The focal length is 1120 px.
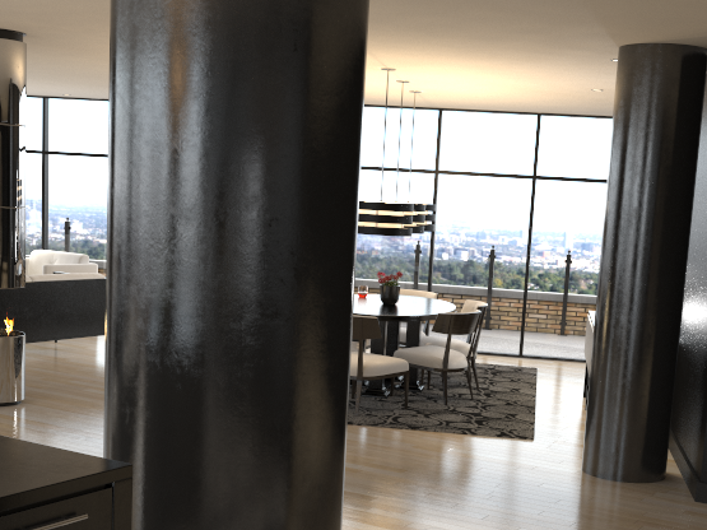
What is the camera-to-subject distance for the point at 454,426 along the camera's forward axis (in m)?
8.54

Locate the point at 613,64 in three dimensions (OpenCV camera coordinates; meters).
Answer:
(1.84, -1.41, 8.07)

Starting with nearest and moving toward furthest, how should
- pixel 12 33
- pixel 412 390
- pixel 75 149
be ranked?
1. pixel 12 33
2. pixel 412 390
3. pixel 75 149

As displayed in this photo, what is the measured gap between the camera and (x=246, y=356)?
3.85 metres

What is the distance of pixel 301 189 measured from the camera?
388 centimetres

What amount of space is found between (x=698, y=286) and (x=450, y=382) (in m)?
3.49

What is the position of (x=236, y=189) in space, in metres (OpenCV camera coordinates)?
(-0.39, -0.25, 3.80)

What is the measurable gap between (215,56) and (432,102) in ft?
28.1

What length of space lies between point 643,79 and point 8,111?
4.48 meters

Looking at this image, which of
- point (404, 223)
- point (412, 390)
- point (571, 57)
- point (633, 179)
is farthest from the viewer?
point (412, 390)

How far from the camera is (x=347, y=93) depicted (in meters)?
3.97

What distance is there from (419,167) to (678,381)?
540 cm

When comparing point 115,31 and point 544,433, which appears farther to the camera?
point 544,433

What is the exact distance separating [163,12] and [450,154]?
9.25m

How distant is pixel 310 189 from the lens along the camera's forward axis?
3.90 meters

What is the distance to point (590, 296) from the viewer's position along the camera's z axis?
1264 cm

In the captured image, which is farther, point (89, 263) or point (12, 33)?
point (89, 263)

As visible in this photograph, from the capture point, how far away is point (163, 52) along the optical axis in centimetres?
379

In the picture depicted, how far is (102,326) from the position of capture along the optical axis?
11.5 meters

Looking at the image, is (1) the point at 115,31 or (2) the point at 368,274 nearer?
(1) the point at 115,31

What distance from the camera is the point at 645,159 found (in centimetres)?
698

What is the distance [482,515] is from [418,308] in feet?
12.7

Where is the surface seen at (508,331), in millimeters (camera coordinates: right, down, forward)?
(1782, 765, 12831)
